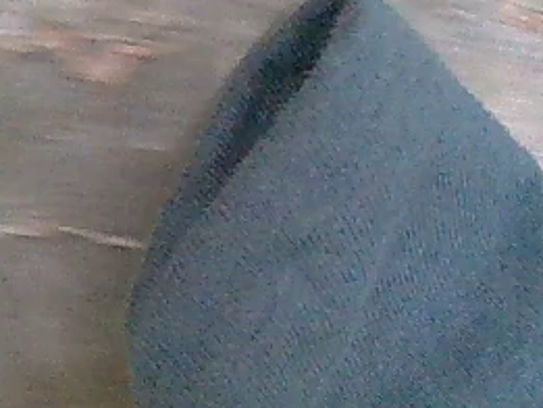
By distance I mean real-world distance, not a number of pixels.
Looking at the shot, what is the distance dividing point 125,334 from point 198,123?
2.5 centimetres

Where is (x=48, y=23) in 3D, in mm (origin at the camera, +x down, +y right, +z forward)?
(-19, -24, 87)

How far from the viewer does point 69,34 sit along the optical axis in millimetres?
88

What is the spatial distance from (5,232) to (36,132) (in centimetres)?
1.2

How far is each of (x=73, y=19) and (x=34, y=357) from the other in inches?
1.48

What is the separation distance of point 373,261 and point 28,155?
0.040 meters

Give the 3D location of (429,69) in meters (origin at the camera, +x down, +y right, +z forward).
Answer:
(-0.015, 0.018, 0.093)

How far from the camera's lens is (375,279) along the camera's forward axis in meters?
0.092

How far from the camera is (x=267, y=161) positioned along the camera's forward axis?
0.088 m

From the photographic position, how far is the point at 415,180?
9.3cm

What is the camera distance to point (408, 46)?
93 mm

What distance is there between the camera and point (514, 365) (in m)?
0.098

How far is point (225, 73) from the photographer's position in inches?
3.61

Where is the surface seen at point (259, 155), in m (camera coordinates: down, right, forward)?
(-0.005, -0.001, 0.088)

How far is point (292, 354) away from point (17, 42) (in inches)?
1.76

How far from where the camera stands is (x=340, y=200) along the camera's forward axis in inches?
3.52

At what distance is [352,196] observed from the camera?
90 mm
